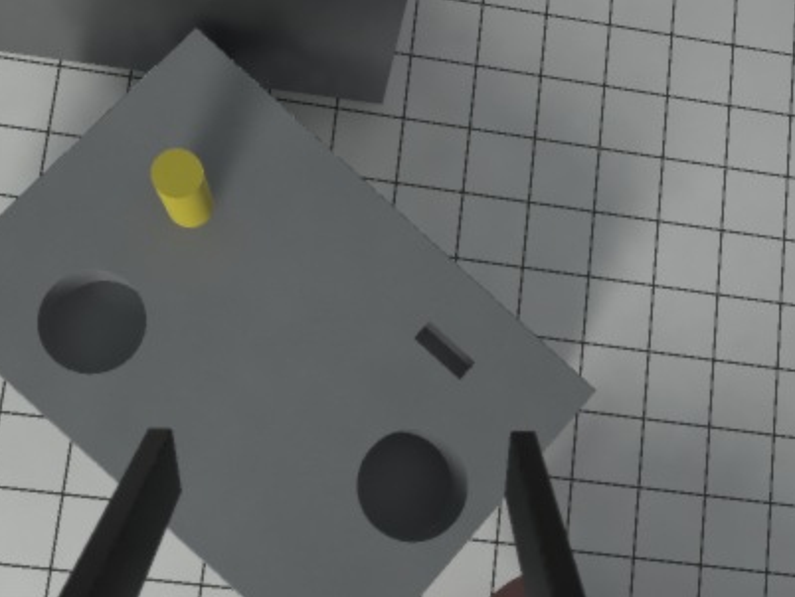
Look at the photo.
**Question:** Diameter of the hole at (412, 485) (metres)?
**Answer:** 0.032

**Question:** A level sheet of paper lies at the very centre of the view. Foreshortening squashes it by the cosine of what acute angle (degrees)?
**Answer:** 14

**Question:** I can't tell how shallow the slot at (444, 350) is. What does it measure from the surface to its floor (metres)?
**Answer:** 0.008

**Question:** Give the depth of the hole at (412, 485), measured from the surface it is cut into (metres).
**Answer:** 0.024

